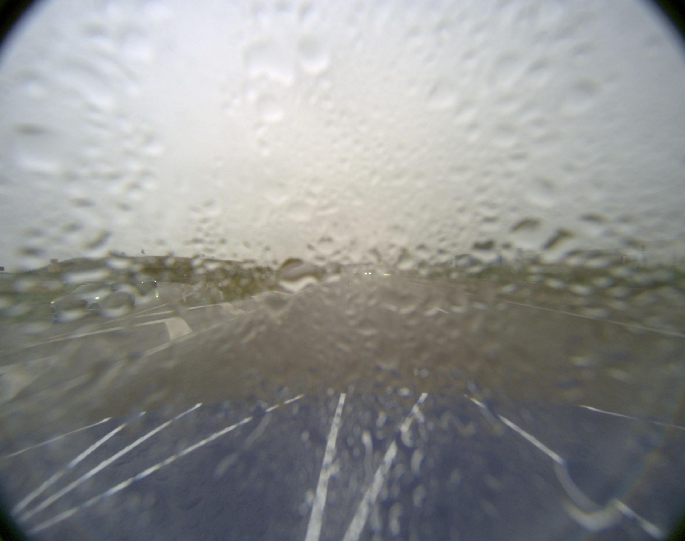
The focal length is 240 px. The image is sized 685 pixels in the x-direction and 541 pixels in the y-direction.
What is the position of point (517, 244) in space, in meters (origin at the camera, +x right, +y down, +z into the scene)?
(20.75, -3.40, 28.82)

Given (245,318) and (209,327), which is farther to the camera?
(245,318)

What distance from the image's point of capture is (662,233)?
171cm

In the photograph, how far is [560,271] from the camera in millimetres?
10911

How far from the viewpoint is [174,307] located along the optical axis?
12898 millimetres

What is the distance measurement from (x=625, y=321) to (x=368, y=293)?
12.1 m

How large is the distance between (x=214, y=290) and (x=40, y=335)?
16720 mm

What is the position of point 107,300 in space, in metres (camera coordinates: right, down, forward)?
(-11.86, 1.37, 12.09)

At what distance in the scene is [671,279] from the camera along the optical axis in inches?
261

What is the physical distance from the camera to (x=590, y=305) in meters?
8.22

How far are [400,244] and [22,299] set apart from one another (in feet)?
95.5

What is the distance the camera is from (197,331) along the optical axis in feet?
23.0

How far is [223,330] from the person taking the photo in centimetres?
718

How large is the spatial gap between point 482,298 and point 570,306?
13.8ft

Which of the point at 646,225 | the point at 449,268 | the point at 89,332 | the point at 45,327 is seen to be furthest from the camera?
the point at 449,268

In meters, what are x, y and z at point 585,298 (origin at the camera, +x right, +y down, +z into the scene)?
(8.45, 0.87, 8.42)

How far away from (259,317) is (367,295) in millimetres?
7963

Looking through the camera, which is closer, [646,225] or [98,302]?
[646,225]

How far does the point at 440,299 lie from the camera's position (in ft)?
44.0

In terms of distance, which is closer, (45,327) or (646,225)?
(646,225)

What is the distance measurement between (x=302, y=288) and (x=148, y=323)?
16.1 m

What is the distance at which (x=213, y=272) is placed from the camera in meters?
49.0

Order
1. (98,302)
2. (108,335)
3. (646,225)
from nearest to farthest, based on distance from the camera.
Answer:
(646,225)
(108,335)
(98,302)
